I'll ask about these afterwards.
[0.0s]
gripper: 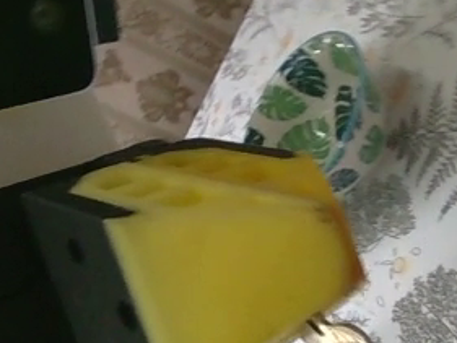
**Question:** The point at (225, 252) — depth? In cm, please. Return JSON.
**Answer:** {"result_cm": 10.6}

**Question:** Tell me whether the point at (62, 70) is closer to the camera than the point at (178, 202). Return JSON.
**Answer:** {"result": false}

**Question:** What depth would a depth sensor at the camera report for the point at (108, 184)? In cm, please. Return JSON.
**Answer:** {"result_cm": 13.4}

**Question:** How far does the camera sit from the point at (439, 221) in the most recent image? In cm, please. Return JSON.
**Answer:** {"result_cm": 33.4}

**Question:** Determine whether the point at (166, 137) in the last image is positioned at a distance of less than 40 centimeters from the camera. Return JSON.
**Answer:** {"result": false}

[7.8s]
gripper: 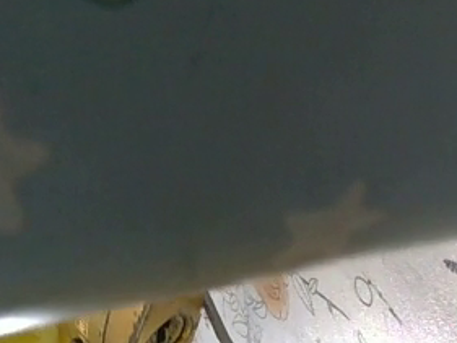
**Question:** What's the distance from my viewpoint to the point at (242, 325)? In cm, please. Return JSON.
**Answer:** {"result_cm": 20.8}

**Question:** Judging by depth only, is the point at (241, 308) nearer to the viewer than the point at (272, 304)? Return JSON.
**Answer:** {"result": false}

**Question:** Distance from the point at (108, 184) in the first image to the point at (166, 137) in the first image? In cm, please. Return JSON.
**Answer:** {"result_cm": 66.0}

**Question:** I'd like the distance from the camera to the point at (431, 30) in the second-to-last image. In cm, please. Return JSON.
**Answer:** {"result_cm": 40.2}

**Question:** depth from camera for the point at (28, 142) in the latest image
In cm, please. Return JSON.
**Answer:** {"result_cm": 3.4}

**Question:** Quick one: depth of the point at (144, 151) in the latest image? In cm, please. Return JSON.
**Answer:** {"result_cm": 3.6}

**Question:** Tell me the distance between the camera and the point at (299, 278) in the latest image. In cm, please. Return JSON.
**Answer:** {"result_cm": 15.0}

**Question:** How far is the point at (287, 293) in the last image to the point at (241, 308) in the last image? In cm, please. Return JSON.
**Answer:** {"result_cm": 4.6}

